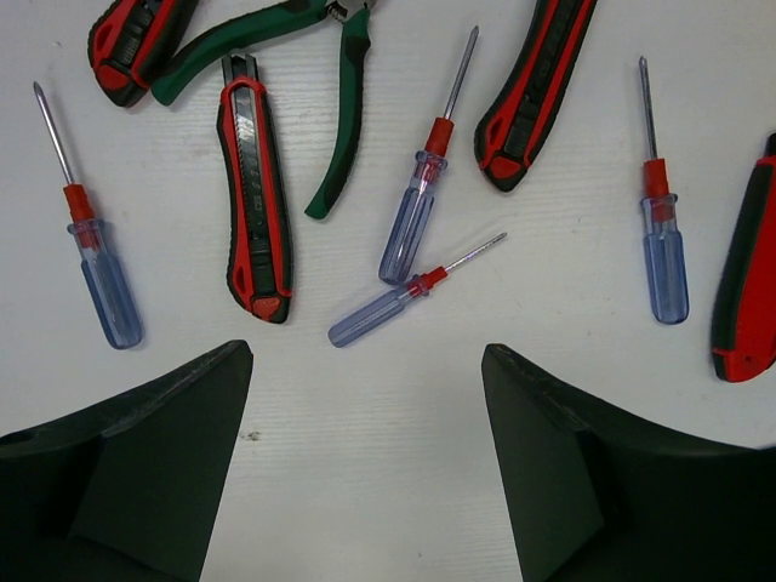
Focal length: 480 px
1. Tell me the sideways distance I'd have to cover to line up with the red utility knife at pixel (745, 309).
0.229 m right
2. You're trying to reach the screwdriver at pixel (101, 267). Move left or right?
left
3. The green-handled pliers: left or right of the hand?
left
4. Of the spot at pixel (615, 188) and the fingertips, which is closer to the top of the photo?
the spot at pixel (615, 188)
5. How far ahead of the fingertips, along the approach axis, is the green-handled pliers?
around 0.191 m
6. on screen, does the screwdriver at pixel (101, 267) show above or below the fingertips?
above
